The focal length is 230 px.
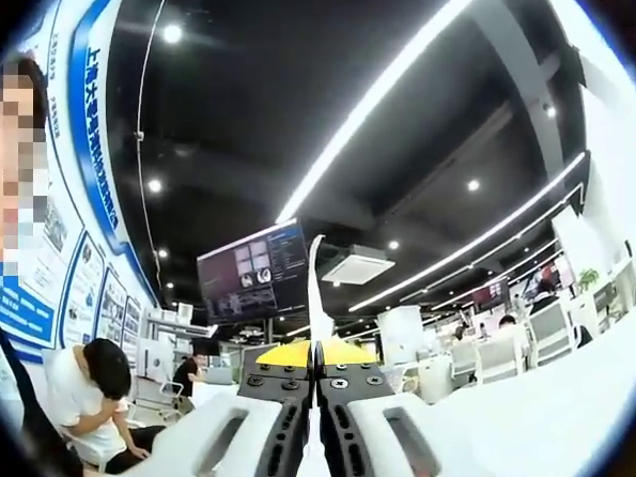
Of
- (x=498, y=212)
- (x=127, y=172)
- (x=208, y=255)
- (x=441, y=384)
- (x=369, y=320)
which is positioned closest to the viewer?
(x=208, y=255)

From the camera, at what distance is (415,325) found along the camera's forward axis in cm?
477.7

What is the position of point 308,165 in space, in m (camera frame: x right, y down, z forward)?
(-0.108, -0.831, 2.463)

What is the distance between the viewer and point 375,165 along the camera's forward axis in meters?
2.517

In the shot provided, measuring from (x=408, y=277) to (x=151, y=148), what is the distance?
5.264 meters

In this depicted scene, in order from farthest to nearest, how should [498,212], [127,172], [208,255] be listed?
[498,212] > [127,172] > [208,255]

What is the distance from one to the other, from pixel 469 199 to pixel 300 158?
268.4cm

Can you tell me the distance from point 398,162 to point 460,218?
5.975ft

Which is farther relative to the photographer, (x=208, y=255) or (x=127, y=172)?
(x=127, y=172)

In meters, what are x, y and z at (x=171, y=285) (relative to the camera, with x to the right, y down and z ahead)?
(-3.423, 1.088, 4.394)

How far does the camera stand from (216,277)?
3.179ft

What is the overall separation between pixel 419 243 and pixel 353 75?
309.6 cm

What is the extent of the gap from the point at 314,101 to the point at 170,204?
2330 mm

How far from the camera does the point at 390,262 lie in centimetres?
357.5

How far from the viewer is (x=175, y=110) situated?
1671 mm

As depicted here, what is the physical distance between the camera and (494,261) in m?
4.723

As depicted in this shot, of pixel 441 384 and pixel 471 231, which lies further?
pixel 471 231

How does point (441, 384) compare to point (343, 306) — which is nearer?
point (441, 384)

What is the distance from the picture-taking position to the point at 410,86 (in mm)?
1688

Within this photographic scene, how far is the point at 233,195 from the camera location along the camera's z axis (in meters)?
2.689

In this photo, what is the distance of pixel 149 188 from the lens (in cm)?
233.1

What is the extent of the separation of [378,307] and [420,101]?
4514 mm

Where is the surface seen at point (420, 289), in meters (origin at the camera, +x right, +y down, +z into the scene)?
(2.508, 1.237, 5.008)
